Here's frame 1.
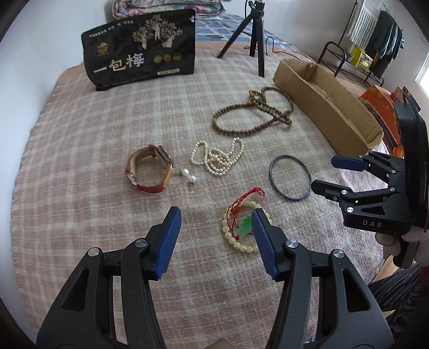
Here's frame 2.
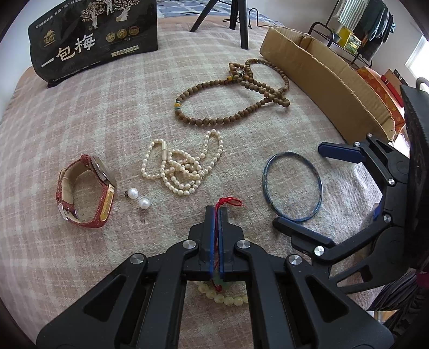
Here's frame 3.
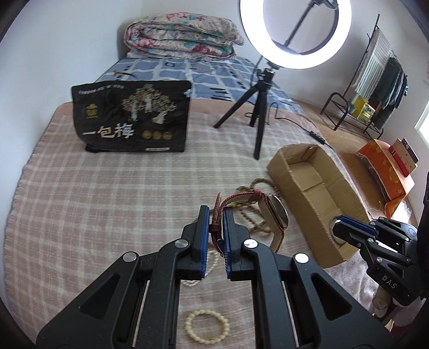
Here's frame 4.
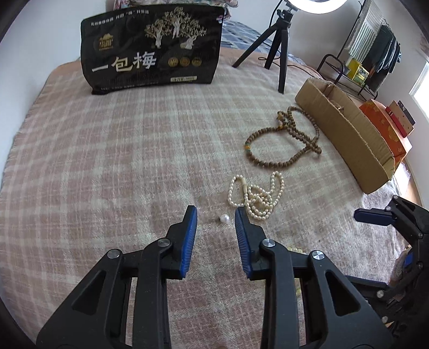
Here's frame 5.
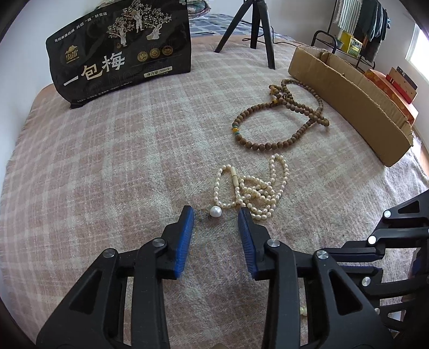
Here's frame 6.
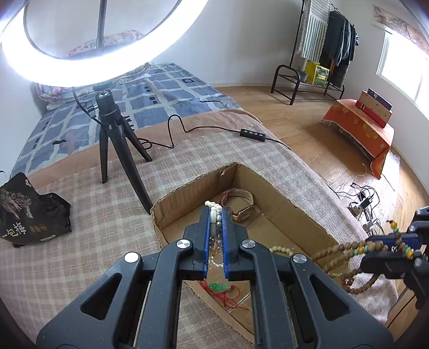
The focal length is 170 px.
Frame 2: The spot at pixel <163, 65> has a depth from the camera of 191 mm.
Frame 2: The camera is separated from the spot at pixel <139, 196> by 122 mm.
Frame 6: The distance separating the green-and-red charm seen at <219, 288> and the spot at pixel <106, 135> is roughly 275 mm.
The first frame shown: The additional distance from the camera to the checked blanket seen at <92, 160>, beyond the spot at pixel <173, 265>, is 39 mm.
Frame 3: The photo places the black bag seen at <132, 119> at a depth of 269 mm.
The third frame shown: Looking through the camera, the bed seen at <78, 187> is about 232 mm away.
